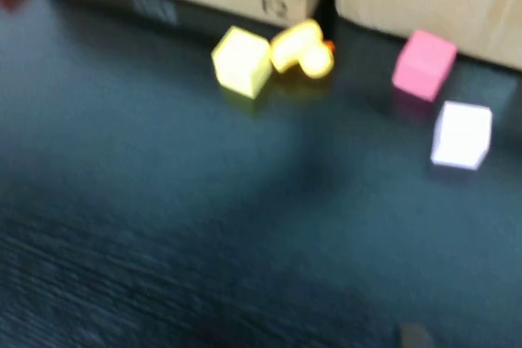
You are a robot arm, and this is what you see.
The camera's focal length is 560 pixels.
(1) Suppose the yellow cube located at column 240, row 55 and the pink cube located at column 426, row 59 swapped spots. In the image, which side of the pink cube located at column 426, row 59 would the yellow cube located at column 240, row 55 then be on: right or left?
A. right
B. left
Solution: A. right
(2) If the image were wrongly displayed as its mirror image, which way would one look from the pink cube located at column 426, row 59 to find the yellow cube located at column 240, row 55, right or left?
A. left
B. right
Solution: B. right
